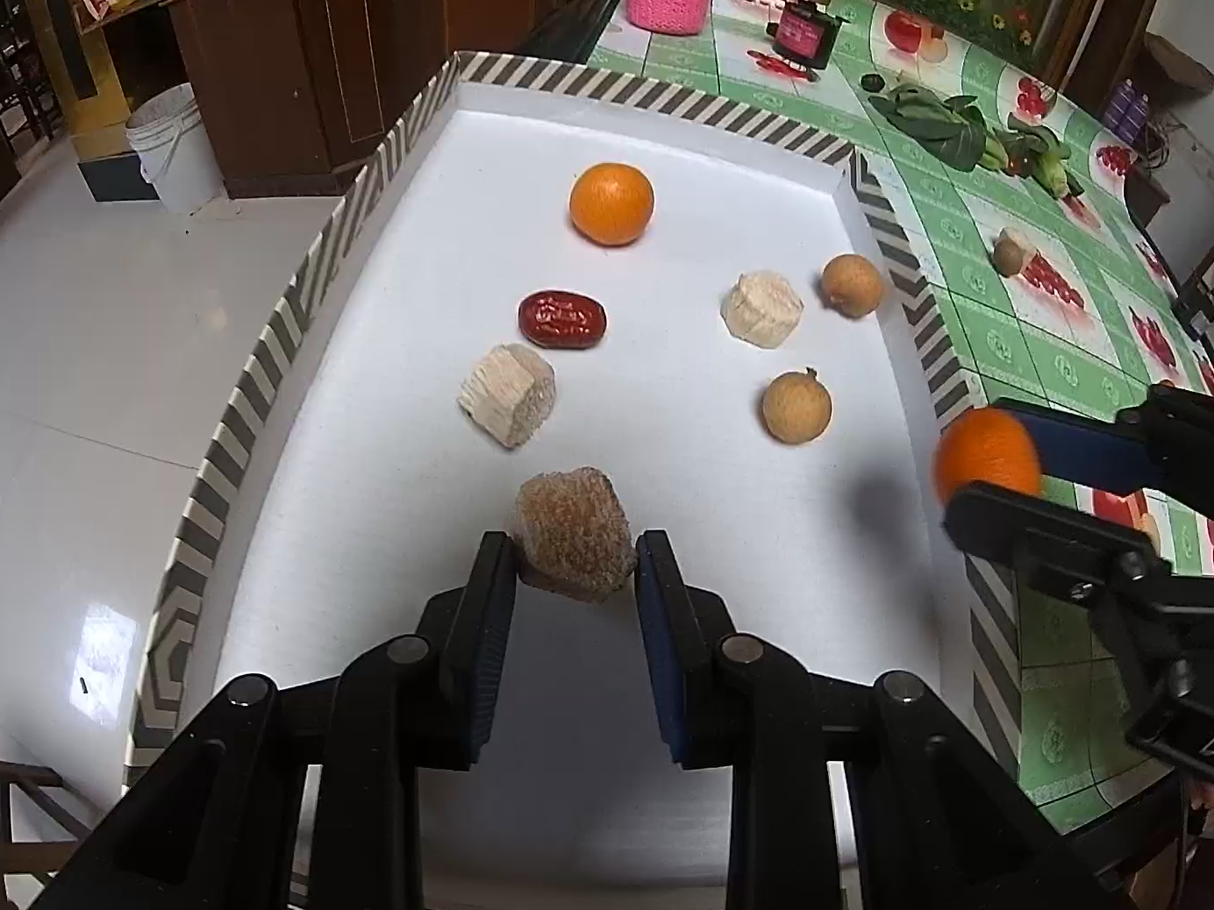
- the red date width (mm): 19
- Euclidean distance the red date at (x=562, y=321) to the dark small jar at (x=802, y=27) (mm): 439
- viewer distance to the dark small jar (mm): 376
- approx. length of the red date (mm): 30
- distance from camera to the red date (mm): 174
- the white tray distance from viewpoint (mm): 251
